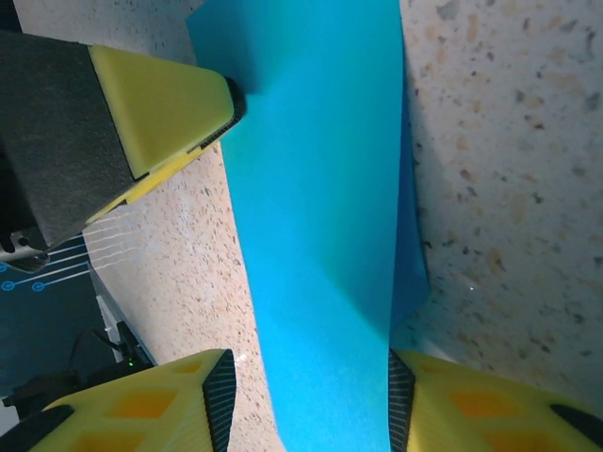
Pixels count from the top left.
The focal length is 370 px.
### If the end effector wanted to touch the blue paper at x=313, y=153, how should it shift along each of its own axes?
Right 0.002 meters, then up 0.043 meters, then forward 0.045 meters

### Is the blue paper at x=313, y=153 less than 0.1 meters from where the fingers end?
Yes

